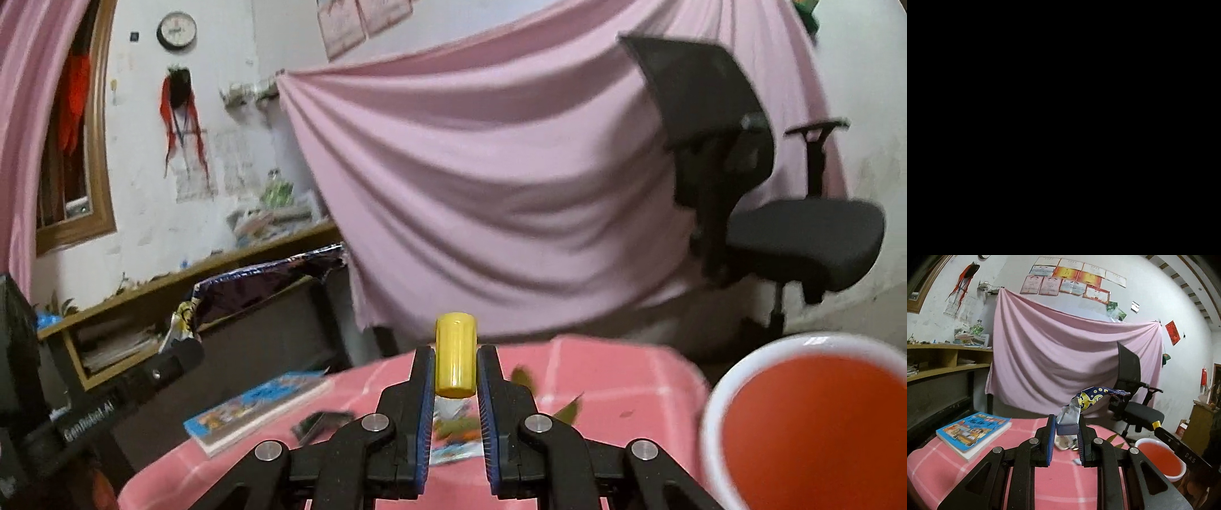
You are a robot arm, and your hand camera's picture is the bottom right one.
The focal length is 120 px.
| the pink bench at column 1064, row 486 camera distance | 0.160 m. |
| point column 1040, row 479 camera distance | 0.166 m. |
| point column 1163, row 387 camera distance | 1.230 m. |
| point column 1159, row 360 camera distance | 1.069 m. |
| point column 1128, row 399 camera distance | 0.699 m. |
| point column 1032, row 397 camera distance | 1.045 m. |
